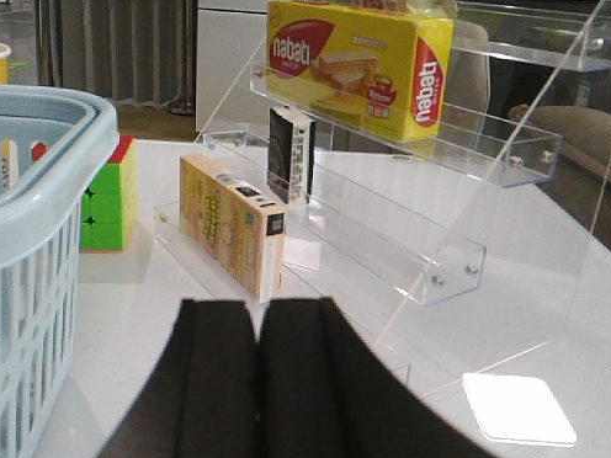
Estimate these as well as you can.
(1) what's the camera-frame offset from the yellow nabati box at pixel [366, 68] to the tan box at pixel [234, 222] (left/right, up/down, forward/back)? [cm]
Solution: left by 10.4, down by 12.3, forward by 3.4
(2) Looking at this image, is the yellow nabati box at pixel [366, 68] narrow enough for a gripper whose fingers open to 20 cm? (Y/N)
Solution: Y
